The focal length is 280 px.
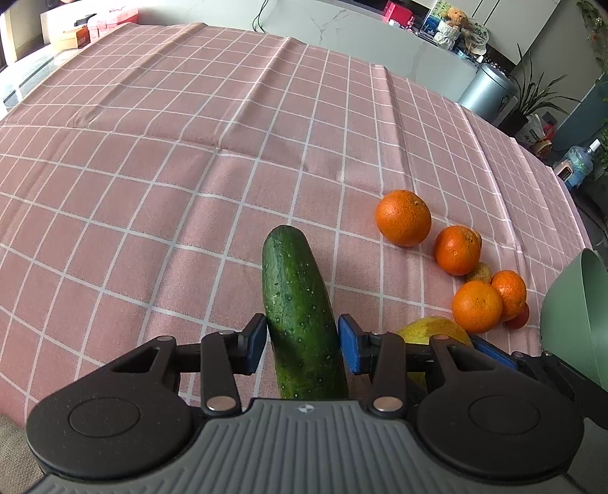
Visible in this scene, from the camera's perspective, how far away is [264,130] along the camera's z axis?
0.843ft

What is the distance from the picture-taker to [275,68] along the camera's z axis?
32.8 cm

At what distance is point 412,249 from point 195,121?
0.776ft

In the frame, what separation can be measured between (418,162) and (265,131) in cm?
17.7

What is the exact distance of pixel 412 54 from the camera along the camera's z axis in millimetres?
1246

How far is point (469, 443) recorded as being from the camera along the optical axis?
0.136 ft

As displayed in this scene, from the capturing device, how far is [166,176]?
205 millimetres

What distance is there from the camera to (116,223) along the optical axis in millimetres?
175

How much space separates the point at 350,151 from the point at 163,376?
264mm

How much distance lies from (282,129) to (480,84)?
1565mm

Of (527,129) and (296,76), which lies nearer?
(296,76)

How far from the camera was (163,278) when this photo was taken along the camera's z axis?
0.169 metres

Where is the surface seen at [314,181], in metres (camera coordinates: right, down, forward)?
(0.008, -0.062, 0.238)

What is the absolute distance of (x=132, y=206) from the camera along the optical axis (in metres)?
0.185

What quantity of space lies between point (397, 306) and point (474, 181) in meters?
0.241

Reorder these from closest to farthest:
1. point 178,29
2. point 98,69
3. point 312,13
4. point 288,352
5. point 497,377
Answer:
point 497,377, point 288,352, point 98,69, point 178,29, point 312,13

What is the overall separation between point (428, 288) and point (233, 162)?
196 millimetres

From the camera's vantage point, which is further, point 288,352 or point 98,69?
point 98,69

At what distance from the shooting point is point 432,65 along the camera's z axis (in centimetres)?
127.4

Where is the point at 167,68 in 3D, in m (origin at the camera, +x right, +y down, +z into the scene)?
(-0.182, -0.243, 0.281)

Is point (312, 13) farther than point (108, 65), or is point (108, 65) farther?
point (312, 13)

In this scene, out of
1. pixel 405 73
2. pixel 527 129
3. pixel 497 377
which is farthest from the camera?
pixel 527 129

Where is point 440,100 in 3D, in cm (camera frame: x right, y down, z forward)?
(25.6, -29.0, 43.4)
